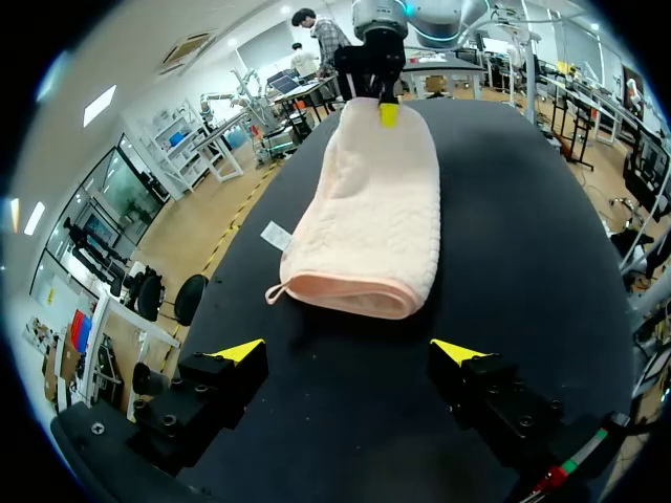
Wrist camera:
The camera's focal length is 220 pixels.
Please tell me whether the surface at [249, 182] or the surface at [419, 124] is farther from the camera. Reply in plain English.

Between the surface at [249, 182] and the surface at [419, 124], the greater distance from the camera belongs to the surface at [249, 182].

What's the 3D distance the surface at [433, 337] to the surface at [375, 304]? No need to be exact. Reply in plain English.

The real-world distance between the surface at [433, 337] and the surface at [375, 304] is approximately 7 centimeters.

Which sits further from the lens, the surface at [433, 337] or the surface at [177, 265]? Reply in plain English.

Between the surface at [433, 337] and the surface at [177, 265], the one that lies farther from the camera is the surface at [177, 265].

